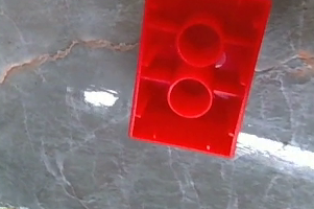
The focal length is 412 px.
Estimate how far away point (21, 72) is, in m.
0.145
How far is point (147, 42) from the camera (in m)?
0.116
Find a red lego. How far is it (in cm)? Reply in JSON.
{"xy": [197, 82], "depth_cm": 12.0}
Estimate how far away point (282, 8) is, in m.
0.126
